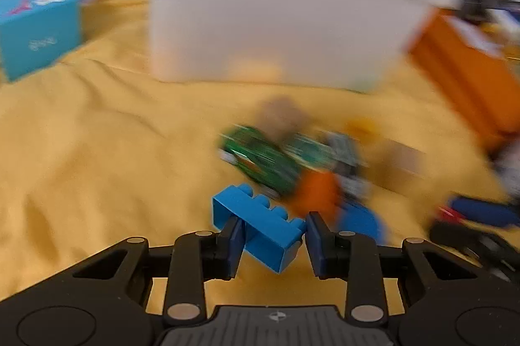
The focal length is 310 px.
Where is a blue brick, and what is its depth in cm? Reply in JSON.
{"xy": [262, 231], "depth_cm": 13.9}
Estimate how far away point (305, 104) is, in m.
0.280
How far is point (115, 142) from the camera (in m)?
0.186
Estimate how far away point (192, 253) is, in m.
0.089
